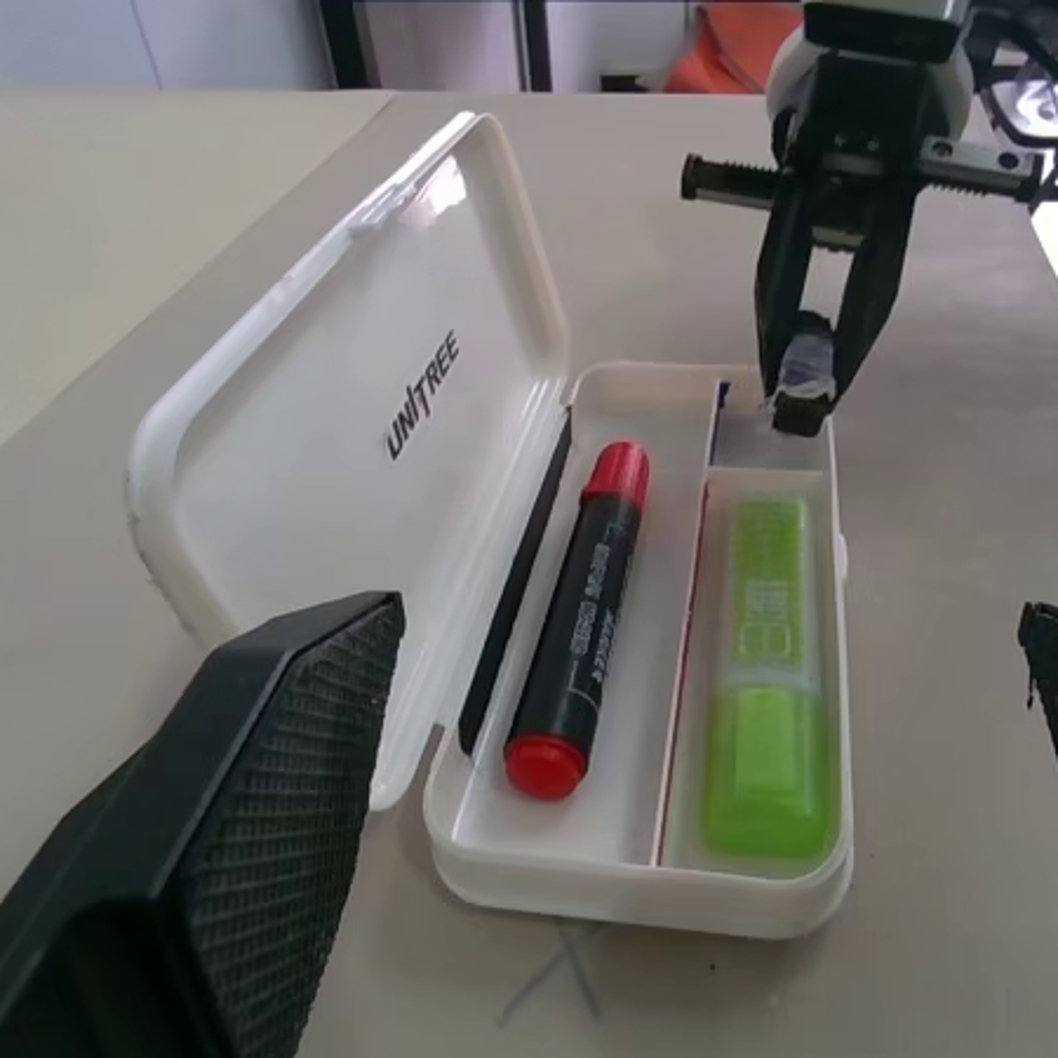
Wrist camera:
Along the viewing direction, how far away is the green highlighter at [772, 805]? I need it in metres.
Somewhere near 0.184 metres.
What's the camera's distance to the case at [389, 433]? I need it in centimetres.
About 20.7 centimetres from the camera.
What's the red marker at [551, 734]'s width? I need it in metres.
Close to 0.017 metres.
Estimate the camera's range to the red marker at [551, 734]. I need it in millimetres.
It's about 195 millimetres away.
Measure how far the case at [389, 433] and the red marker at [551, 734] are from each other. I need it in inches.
Looks like 3.0 inches.
